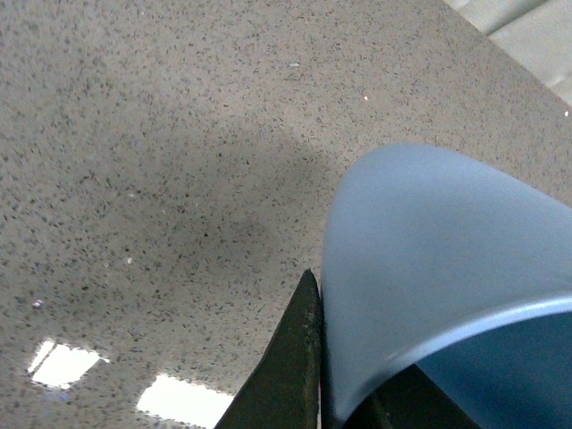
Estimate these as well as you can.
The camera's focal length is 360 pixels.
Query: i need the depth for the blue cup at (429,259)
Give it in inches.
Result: approximately 2.8 in
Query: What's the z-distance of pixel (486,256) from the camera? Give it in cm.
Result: approximately 6.6 cm
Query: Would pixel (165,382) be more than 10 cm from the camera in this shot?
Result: yes
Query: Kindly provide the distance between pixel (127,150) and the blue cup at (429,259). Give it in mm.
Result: approximately 191 mm
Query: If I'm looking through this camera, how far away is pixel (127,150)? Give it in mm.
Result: approximately 209 mm
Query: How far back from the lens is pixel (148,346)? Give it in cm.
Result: approximately 20.0 cm
